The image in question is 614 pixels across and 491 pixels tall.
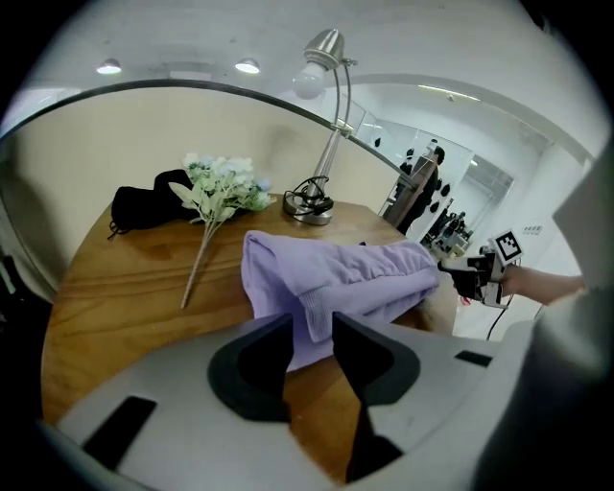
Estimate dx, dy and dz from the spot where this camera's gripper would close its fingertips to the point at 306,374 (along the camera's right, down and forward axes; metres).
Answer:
(-0.012, 0.092, 0.018)

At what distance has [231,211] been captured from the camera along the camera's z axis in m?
0.260

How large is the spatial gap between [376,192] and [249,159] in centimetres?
70.4

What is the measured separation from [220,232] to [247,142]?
0.255 metres

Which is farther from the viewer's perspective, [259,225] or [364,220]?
[364,220]

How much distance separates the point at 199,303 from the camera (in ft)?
0.455

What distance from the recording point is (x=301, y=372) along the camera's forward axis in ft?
0.420

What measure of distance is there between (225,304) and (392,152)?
4045 millimetres

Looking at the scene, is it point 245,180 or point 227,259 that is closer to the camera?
point 227,259

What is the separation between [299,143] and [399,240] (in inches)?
20.32

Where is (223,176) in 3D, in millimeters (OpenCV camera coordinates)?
(-161, -123, 230)

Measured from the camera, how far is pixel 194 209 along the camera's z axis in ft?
0.705

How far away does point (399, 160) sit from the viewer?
2.750m

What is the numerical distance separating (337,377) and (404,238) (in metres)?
0.626

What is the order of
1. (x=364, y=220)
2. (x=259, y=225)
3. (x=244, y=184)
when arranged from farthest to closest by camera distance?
(x=364, y=220)
(x=259, y=225)
(x=244, y=184)

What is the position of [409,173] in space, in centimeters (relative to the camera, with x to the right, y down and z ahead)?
(216.8, -155.6, 264.2)

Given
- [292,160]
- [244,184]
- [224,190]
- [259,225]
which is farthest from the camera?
[292,160]

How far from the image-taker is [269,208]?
366 millimetres

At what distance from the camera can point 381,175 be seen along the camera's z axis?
668mm

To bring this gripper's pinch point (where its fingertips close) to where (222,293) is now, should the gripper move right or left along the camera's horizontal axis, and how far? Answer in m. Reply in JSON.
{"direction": "left", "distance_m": 0.119}

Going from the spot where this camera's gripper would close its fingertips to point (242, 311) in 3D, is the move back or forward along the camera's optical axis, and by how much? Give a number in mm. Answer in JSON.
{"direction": "forward", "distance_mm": 45}

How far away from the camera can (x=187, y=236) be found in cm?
20.2

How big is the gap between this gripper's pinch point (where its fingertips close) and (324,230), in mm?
282

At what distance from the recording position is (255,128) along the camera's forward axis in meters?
0.301

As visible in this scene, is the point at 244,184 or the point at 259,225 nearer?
the point at 244,184

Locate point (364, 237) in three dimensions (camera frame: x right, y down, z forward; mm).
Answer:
(165, -19, 430)

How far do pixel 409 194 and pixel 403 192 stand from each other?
0.148m
